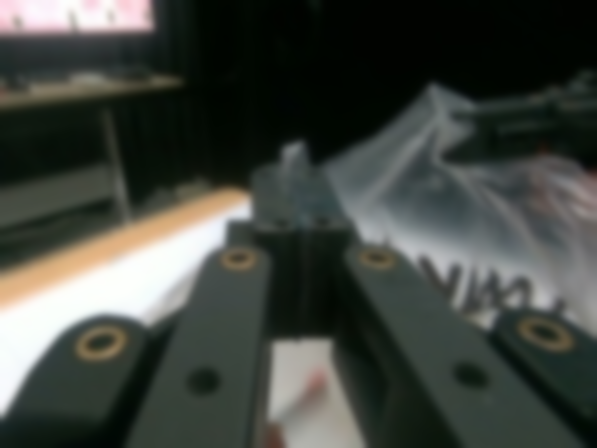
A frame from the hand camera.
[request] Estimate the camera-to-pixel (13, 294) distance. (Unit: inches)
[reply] 15.6
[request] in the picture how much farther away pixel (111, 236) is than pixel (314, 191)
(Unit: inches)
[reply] 16.5
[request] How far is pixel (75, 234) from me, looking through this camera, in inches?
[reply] 71.0
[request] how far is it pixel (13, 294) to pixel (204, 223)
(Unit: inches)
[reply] 9.0
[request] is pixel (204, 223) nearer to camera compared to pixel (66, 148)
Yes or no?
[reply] Yes.
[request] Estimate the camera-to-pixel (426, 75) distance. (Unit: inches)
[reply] 44.7
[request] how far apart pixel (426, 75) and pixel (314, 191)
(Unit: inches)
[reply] 45.6
